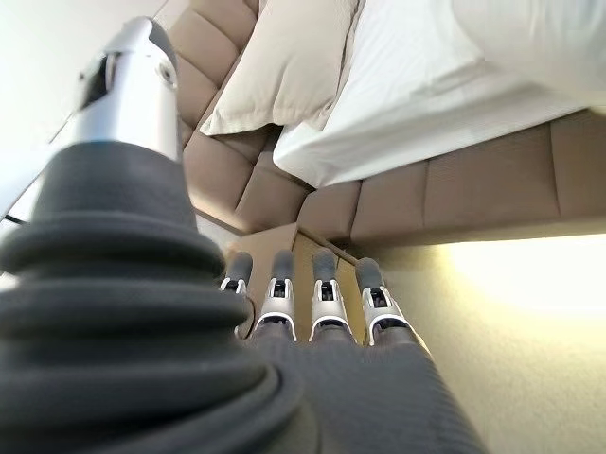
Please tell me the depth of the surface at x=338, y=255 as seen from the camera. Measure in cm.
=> 68.3
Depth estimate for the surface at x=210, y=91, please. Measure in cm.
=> 91.2
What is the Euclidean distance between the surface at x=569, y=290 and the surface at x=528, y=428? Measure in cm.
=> 22.9
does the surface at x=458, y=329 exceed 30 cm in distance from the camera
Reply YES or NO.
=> YES
